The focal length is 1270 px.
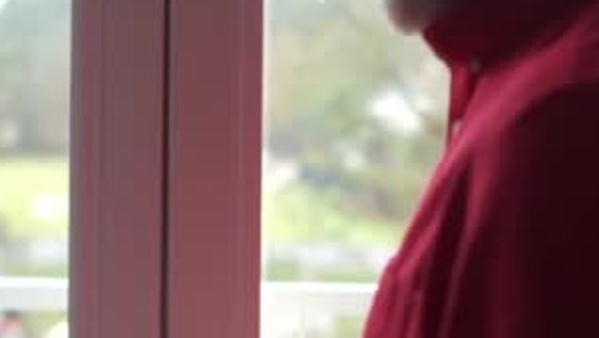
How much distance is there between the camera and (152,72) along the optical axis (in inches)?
57.9

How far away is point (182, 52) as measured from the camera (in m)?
1.46

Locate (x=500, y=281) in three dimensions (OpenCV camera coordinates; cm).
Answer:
(12, 7, 78)

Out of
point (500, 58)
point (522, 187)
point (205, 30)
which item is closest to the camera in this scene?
point (522, 187)

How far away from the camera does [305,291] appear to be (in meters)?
1.53

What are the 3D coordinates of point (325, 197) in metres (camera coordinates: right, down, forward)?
(0.03, 0.03, 1.50)

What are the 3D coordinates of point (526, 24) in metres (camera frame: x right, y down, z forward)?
(0.16, -0.10, 0.89)

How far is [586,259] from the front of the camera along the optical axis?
2.48ft

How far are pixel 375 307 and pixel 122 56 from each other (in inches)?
25.9

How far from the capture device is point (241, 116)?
57.9 inches

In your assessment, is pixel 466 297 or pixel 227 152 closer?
pixel 466 297

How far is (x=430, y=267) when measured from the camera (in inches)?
33.0

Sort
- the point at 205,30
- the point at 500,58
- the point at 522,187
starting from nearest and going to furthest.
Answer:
1. the point at 522,187
2. the point at 500,58
3. the point at 205,30

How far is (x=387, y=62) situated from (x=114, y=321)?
44 cm

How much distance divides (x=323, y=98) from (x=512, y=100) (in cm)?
68

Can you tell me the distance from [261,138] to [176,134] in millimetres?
99

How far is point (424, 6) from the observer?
3.13 feet

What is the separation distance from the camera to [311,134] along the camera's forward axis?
58.9 inches

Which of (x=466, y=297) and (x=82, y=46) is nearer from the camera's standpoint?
(x=466, y=297)

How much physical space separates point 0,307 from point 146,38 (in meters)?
0.39

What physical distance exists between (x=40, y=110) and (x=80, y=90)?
8 centimetres

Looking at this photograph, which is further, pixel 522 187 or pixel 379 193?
pixel 379 193

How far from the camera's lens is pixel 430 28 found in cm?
96
